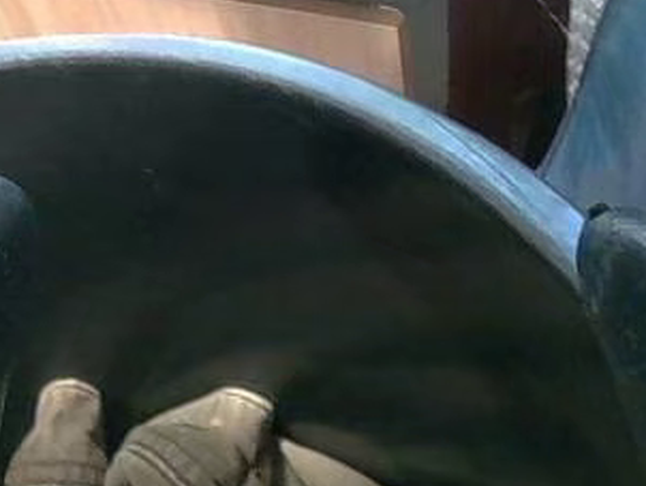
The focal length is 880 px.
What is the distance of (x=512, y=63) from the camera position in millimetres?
444

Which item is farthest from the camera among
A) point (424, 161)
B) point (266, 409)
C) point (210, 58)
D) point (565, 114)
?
point (565, 114)

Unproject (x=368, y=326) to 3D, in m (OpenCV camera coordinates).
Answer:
(0.011, 0.020, 0.222)

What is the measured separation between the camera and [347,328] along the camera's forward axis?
229 millimetres

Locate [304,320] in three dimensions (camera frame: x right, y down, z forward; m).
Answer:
(-0.005, 0.020, 0.237)

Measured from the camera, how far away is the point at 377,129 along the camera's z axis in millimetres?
165

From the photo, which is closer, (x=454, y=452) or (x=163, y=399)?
(x=454, y=452)

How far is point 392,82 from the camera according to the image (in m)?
0.50

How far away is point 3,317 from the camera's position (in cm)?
8.7

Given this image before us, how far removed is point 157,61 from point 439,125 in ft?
0.23

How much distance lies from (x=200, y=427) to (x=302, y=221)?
3.64 inches

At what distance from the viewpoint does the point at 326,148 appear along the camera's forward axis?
0.18m

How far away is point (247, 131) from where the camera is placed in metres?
0.19

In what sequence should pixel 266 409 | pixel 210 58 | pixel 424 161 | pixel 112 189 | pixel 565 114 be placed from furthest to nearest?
pixel 565 114 > pixel 266 409 > pixel 112 189 > pixel 210 58 > pixel 424 161

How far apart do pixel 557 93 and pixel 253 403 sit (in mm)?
256

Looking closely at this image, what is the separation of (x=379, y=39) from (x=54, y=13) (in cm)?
26.0

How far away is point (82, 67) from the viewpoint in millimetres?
200

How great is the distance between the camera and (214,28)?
53.7cm

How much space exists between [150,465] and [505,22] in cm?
27.4

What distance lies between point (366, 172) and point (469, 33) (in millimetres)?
288

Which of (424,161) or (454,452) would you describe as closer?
(424,161)

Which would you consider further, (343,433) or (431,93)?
(431,93)

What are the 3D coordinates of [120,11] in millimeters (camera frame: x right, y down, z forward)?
(-136, -155, 565)
